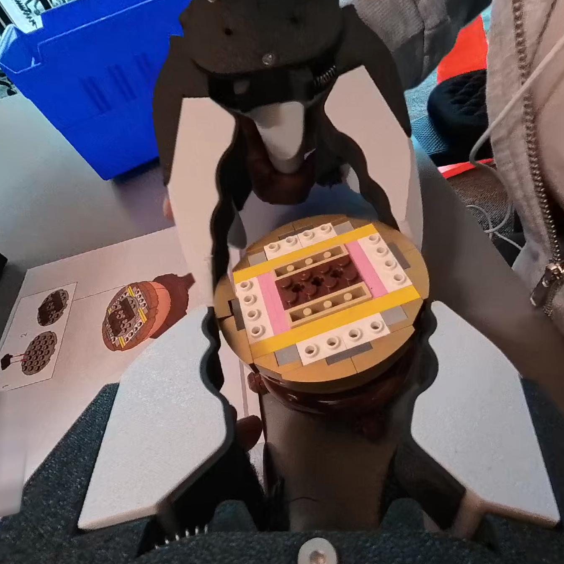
**If you stretched a string from the blue bin @ (99, 68) straight to the open instruction booklet @ (90, 316), how long would it be? (in m)**
0.199 m

**Estimate the distance from the camera to the open instruction booklet @ (90, 316). (in m)**
0.252 m

**what is distance between the round lego model @ (320, 299) and the spot at pixel (490, 487)
(in m)**
0.081 m

